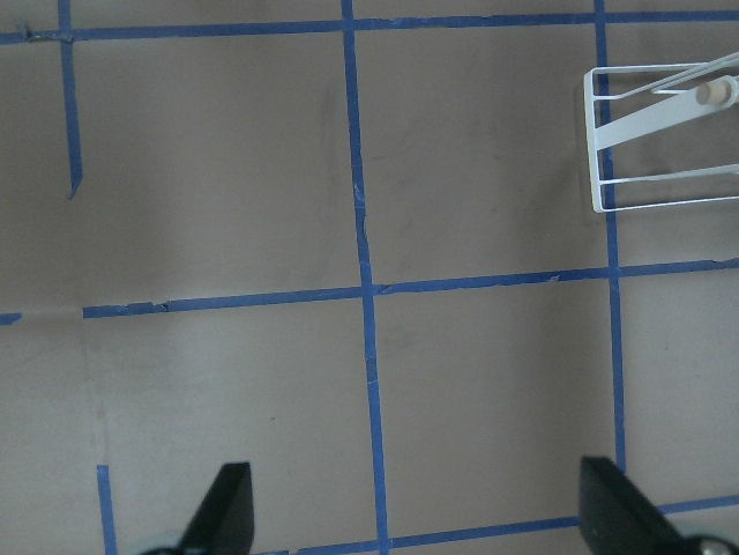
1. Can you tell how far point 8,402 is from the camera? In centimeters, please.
46.8 centimeters
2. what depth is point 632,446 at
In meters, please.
0.524 meters
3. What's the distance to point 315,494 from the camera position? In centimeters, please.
49.7 centimeters
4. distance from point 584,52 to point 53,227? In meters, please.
0.506 meters
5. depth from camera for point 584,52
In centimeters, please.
50.3 centimeters
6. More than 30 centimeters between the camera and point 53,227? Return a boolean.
true
